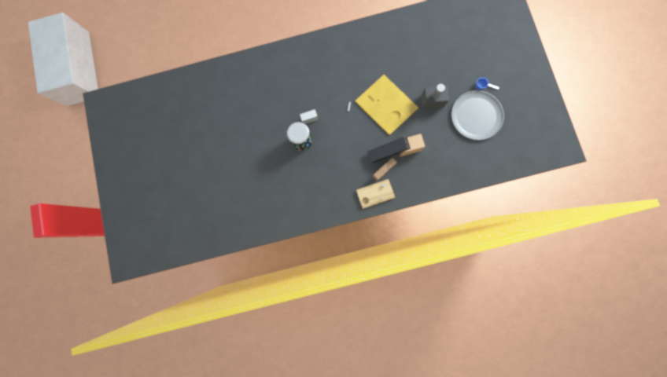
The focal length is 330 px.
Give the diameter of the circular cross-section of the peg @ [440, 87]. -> 2.5 cm.
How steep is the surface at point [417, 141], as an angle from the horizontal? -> 0 degrees.
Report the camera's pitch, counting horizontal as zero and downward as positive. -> 82 degrees.
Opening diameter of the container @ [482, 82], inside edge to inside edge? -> 3.6 cm.
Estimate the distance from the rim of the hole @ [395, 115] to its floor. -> 0.7 cm.
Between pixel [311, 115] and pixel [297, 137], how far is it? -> 12.7 cm.
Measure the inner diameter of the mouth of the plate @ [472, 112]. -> 17.8 cm.
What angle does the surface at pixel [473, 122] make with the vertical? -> 90 degrees.
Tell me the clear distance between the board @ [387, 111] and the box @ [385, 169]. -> 9.2 cm.
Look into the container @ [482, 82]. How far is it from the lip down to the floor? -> 1.9 cm.
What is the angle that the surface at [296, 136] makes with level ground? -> 0 degrees.
